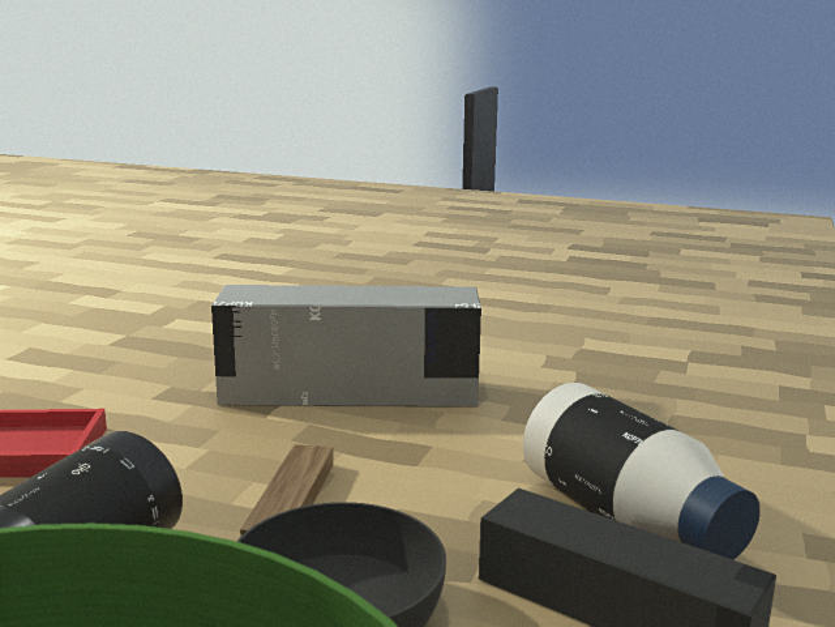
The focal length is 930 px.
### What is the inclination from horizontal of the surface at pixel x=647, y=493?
71 degrees

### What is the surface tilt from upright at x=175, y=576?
2 degrees

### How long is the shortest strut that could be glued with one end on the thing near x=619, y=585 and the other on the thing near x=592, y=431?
14 mm

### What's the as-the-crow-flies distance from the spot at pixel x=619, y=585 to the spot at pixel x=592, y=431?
79 mm

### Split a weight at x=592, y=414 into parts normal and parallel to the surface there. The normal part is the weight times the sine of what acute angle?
67 degrees

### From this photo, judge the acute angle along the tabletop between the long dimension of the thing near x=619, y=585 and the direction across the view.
36 degrees

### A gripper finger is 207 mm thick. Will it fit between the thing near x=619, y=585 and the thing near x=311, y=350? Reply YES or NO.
NO

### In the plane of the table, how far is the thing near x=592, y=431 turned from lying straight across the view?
58 degrees

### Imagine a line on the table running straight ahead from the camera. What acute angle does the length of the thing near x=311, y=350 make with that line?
89 degrees

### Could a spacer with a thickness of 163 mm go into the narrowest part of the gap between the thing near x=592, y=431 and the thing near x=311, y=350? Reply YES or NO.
NO

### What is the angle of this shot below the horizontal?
18 degrees

